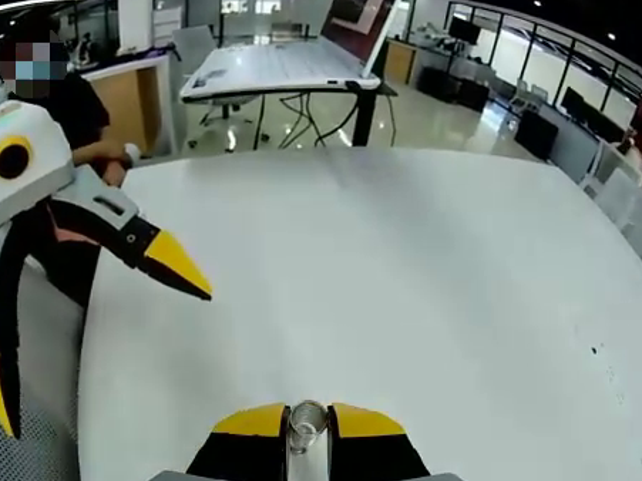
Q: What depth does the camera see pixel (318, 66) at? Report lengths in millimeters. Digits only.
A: 403
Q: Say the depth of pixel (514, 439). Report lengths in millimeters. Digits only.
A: 191
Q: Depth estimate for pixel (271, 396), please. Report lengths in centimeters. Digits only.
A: 21.0
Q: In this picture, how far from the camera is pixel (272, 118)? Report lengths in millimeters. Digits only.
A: 2547
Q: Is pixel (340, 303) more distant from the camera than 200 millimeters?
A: Yes.
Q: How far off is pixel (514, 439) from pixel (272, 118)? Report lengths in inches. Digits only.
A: 108.2
